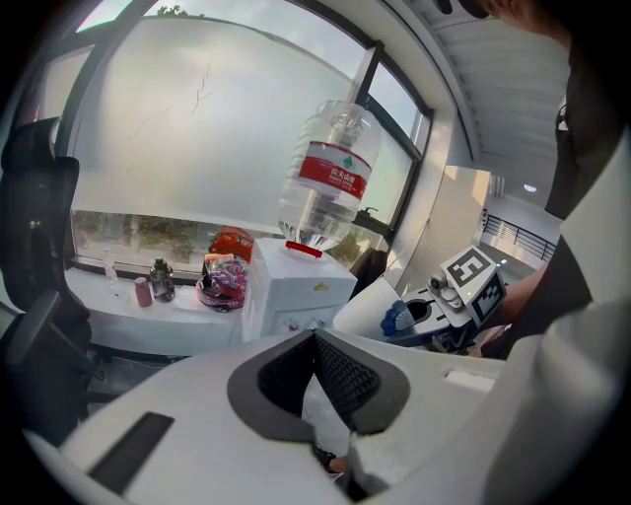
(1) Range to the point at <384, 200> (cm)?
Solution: Close to 125.0 cm.
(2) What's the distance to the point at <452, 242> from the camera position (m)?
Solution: Estimated at 0.977 m.
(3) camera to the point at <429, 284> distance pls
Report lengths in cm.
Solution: Around 21.0 cm.
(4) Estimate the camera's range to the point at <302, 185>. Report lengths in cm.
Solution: 36.3 cm or so.
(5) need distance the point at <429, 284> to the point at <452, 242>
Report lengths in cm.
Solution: approx 122.6 cm
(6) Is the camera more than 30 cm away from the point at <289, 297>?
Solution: yes
